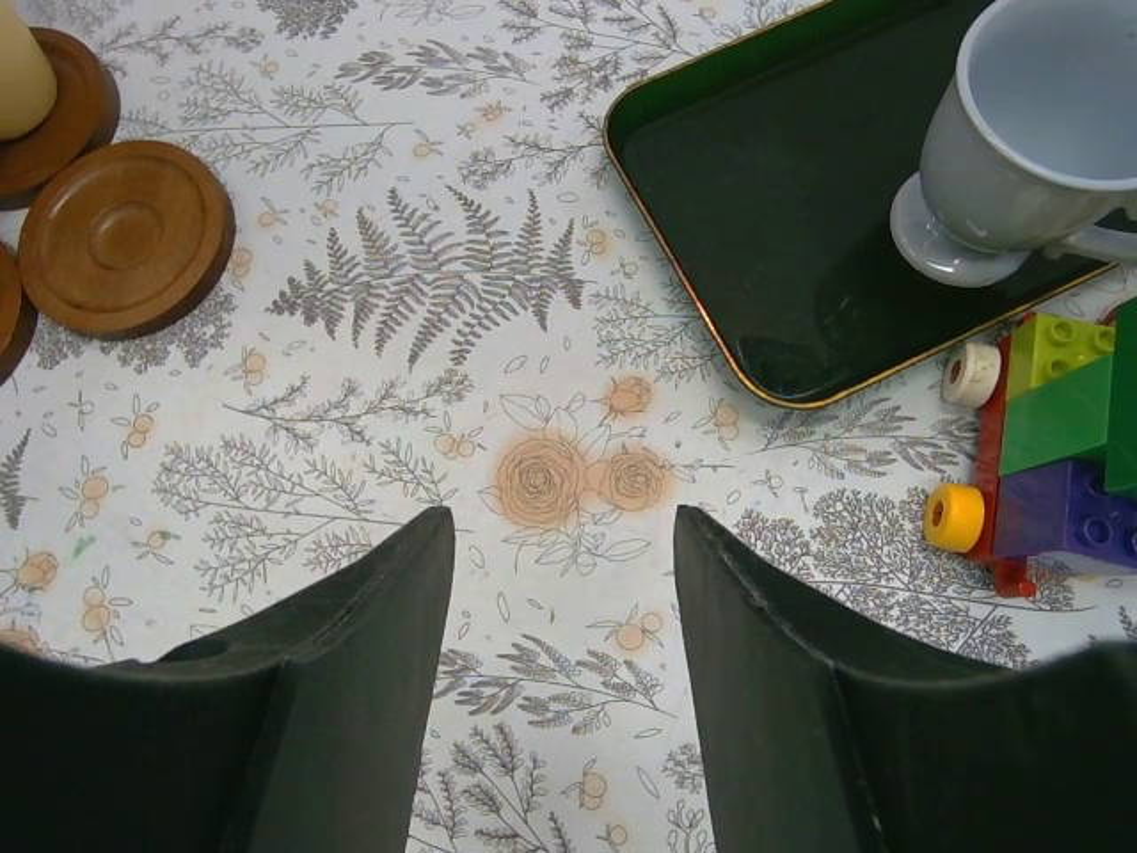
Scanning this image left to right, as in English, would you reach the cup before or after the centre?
after
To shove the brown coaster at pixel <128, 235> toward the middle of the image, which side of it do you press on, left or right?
left
